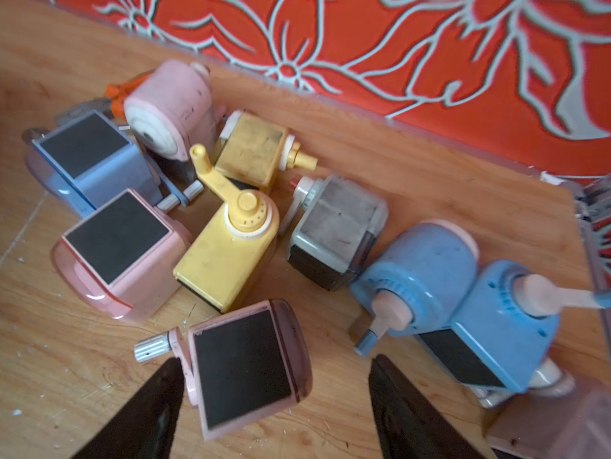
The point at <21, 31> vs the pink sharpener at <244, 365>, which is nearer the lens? That's the pink sharpener at <244, 365>.
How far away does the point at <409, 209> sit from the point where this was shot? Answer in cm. The camera is 30.6 centimetres from the point at <409, 209>.
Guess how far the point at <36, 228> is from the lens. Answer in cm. Roughly 21.4 centimetres from the viewpoint.
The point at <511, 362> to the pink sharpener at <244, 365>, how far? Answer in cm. Roughly 17.1 centimetres.
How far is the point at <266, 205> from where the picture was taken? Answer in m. 0.182 metres, roughly.
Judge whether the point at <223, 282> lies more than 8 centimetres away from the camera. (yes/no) Yes
